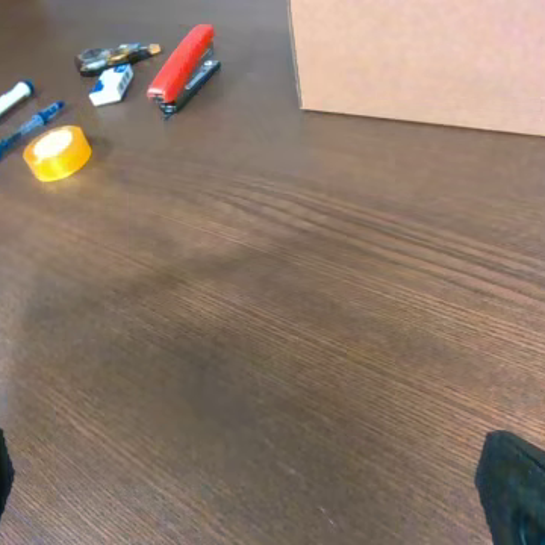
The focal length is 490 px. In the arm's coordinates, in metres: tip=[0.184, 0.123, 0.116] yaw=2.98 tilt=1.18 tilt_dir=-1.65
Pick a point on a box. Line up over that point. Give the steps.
Box: pixel (464, 62)
Spot straight below the gripper: below the image
Error right in the image ≈ 0.129 m
Error up in the image ≈ 0.281 m
Image right, in the arm's axes = (cos(yaw), sin(yaw)) = (cos(2.98), sin(2.98)) = (-0.987, 0.161)
Image up, in the arm's axes = (-sin(yaw), cos(yaw)) = (-0.161, -0.987)
Move = error right × image right + error up × image up = 0.129 × (-0.987, 0.161) + 0.281 × (-0.161, -0.987) = (-0.173, -0.257) m
New position = tip + move = (0.184, 0.123) + (-0.173, -0.257) = (0.011, -0.134) m
Length of the move = √((-0.173)² + (-0.257)²) = 0.310 m
Already lined up (within 0.02 m)? 0.310 ≥ 0.02, so no
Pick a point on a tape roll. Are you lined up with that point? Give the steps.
Tape roll: pixel (59, 150)
Spot straight below the gripper: below the image
Error right in the image ≈ -0.185 m
Error up in the image ≈ 0.317 m
Image right, in the arm's axes = (cos(yaw), sin(yaw)) = (cos(2.98), sin(2.98)) = (-0.987, 0.161)
Image up, in the arm's axes = (-sin(yaw), cos(yaw)) = (-0.161, -0.987)
Move = error right × image right + error up × image up = -0.185 × (-0.987, 0.161) + 0.317 × (-0.161, -0.987) = (0.132, -0.343) m
New position = tip + move = (0.184, 0.123) + (0.132, -0.343) = (0.316, -0.220) m
Length of the move = √(0.132² + (-0.343)²) = 0.368 m
Lined up (within 0.02 m)? 0.368 ≥ 0.02, so no
